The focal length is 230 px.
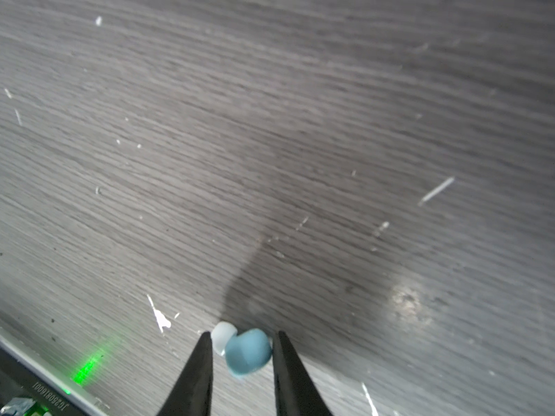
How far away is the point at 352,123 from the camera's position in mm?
74

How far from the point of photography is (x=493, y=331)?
8.2 centimetres

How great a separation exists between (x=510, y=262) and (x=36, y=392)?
0.285 metres

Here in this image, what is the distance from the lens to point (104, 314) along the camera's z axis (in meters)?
0.122

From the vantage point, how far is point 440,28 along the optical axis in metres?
0.065

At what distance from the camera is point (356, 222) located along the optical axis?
8.2cm

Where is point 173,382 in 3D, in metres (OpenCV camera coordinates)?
(-0.059, 0.092, 0.123)

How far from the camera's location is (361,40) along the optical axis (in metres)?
0.069

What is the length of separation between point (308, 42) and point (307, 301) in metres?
0.083

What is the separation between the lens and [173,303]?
0.354ft

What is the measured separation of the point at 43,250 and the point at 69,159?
2.46 inches

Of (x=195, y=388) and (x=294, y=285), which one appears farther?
(x=294, y=285)

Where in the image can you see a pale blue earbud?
(248,353)

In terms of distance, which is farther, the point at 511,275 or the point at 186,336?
the point at 186,336

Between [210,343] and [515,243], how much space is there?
103mm

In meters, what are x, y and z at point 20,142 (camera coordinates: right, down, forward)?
(-0.132, -0.032, 0.103)

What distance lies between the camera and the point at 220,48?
7.5cm
